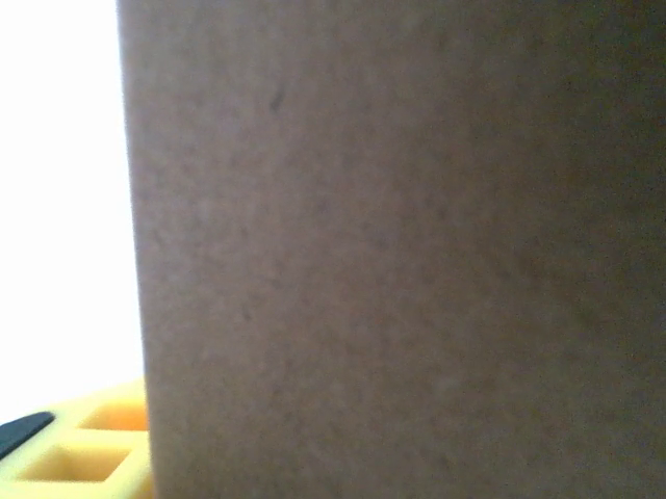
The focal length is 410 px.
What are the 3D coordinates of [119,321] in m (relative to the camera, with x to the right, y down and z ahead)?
(-0.274, 0.095, 0.522)

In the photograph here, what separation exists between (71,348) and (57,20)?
0.36m

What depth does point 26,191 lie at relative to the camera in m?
0.44

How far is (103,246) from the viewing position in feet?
1.60

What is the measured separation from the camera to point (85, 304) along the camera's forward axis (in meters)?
0.49

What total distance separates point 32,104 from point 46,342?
27.0cm

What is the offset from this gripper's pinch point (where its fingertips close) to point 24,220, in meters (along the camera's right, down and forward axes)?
(-0.339, -0.059, 0.349)

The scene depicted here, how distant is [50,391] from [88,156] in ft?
0.95

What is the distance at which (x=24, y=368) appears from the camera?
47.0 centimetres

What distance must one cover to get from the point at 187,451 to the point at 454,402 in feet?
0.09

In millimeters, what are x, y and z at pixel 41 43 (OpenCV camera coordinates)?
(-280, -197, 389)

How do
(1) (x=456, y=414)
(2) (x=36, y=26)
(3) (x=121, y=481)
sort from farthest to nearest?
1. (2) (x=36, y=26)
2. (3) (x=121, y=481)
3. (1) (x=456, y=414)

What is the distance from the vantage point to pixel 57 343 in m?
0.49

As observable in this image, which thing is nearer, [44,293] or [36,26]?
[36,26]

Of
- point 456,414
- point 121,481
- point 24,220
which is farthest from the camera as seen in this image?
point 24,220

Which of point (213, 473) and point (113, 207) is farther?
point (113, 207)

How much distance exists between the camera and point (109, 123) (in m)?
0.45

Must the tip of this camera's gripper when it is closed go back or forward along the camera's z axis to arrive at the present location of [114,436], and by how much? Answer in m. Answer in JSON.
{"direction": "back", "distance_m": 0.037}

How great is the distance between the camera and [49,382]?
489 millimetres

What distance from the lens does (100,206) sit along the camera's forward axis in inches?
18.72

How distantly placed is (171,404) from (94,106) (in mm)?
498

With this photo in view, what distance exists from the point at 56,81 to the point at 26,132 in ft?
0.20

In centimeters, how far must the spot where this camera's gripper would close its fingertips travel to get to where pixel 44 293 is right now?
50.1

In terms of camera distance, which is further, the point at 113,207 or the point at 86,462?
the point at 113,207

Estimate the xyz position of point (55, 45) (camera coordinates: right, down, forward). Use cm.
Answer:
(-27.1, -19.9, 39.7)

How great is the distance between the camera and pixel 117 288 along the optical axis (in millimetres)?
509
